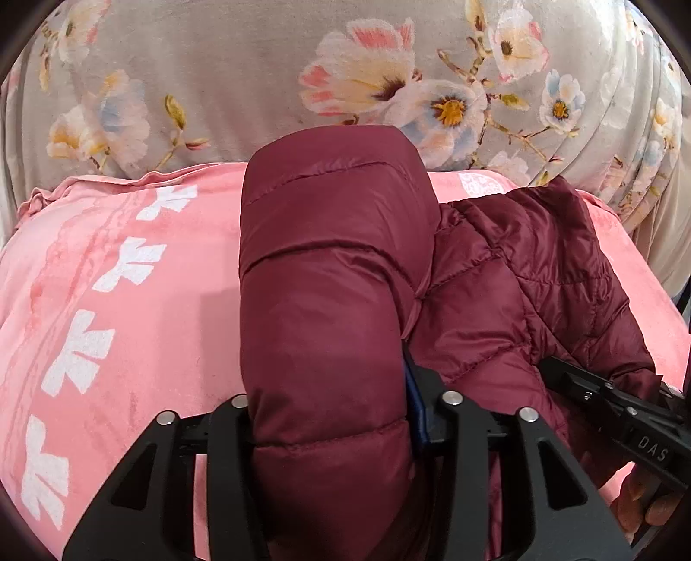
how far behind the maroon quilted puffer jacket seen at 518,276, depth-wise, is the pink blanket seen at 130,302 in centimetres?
7 centimetres
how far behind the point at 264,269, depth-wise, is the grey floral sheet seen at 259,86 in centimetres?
22 centimetres
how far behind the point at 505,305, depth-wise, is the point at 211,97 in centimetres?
18 centimetres
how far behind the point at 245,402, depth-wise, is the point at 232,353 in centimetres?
12 centimetres
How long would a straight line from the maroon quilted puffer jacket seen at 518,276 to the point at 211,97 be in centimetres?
46 centimetres
